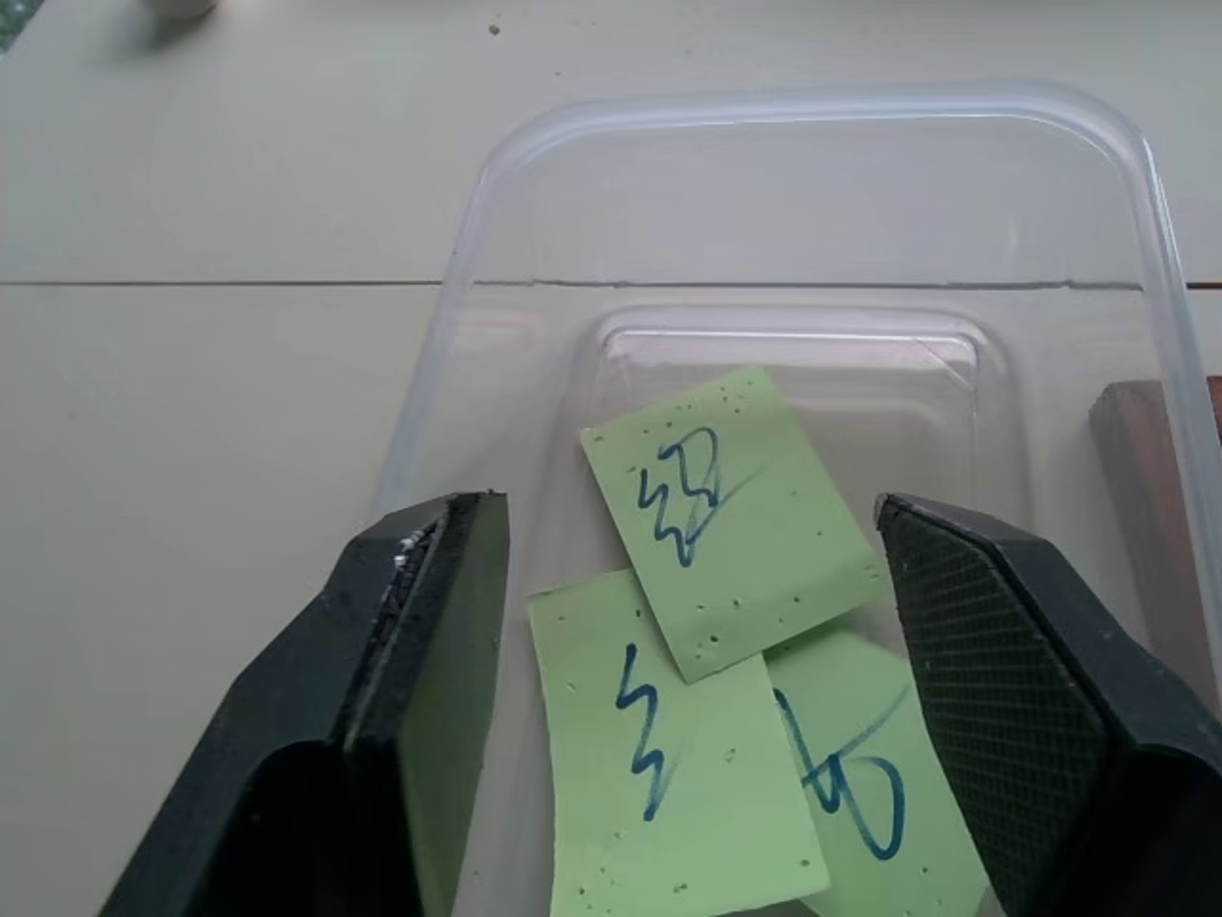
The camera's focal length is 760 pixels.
Question: For a 2.6 centimeters opening, is the top green note narrow enough? Yes or no?
Answer: No

Question: How far from the camera would you say the top green note is (cm)? Leave out the unit.
Answer: 17.4

